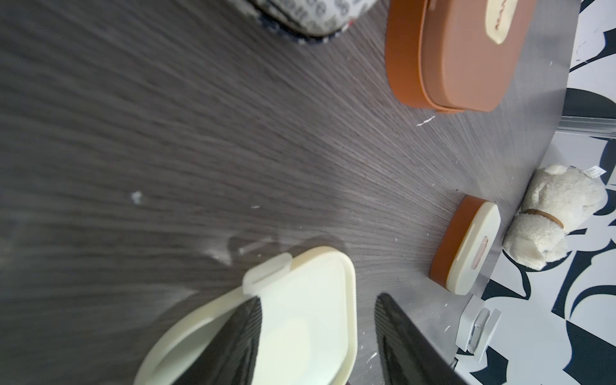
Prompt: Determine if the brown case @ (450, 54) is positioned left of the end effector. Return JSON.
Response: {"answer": false}

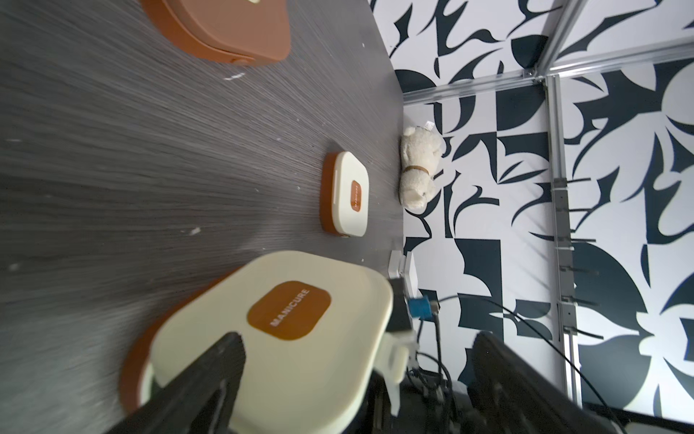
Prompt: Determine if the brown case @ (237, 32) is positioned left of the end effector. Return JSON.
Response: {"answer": true}

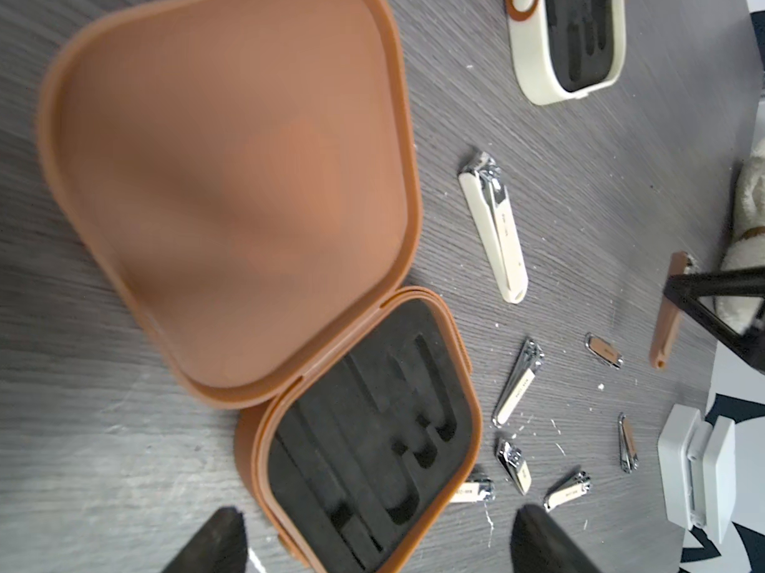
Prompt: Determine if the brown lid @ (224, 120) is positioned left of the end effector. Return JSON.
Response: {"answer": true}

